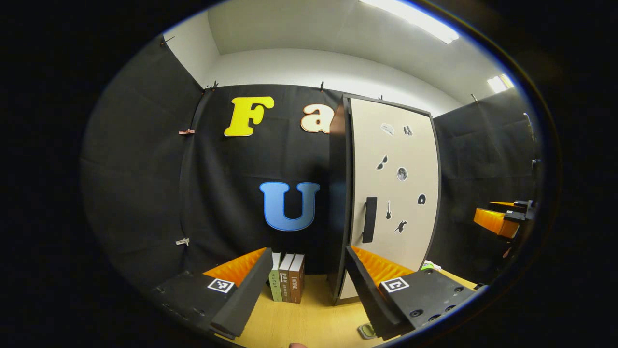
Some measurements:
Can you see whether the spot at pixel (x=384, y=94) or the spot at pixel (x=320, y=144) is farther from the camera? spot at pixel (x=384, y=94)
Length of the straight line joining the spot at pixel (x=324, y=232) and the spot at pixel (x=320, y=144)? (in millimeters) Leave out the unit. 591
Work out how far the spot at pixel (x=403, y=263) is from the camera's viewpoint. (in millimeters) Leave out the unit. 392
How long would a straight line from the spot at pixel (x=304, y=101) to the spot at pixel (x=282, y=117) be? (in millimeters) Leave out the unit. 199
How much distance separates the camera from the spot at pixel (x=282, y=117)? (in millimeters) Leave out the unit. 870
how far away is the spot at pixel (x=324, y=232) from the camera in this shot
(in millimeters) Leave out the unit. 847
